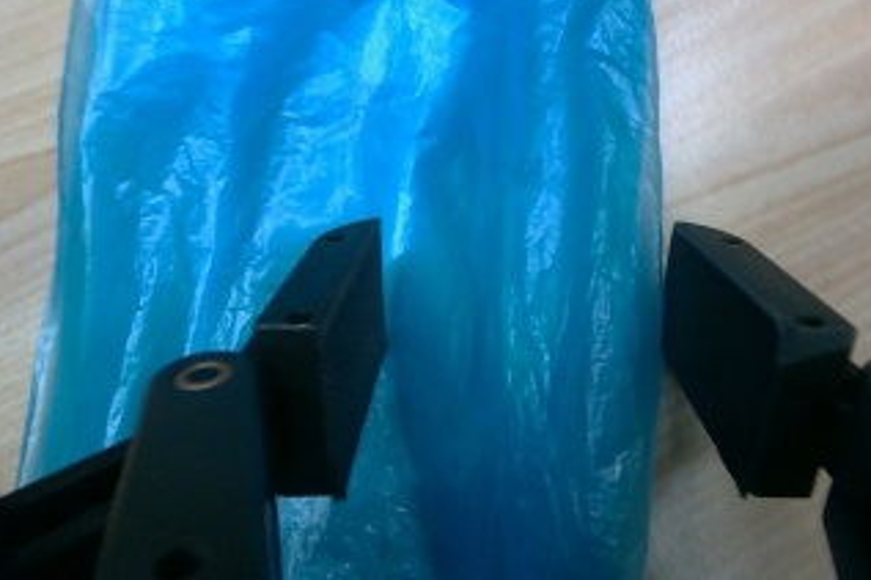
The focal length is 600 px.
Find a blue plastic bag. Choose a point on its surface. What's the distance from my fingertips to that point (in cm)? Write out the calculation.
Where the fingertips would meet: pixel (520, 290), depth ≈ 11.4 cm
Blue plastic bag: pixel (333, 72), depth ≈ 10.5 cm
Ahead = object depth − fingertip depth = 10.5 − 11.4 = -0.9 cm
Right of the fingertips ≈ -3.4 cm
Down from the fingertips ≈ -3.9 cm
Distance = √(ahead² + right² + down²) = √((-0.9)² + (-3.4)² + (-3.9)²) = 5.3 cm
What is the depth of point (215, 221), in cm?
9.8
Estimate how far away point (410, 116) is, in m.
0.103
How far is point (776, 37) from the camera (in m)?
0.126
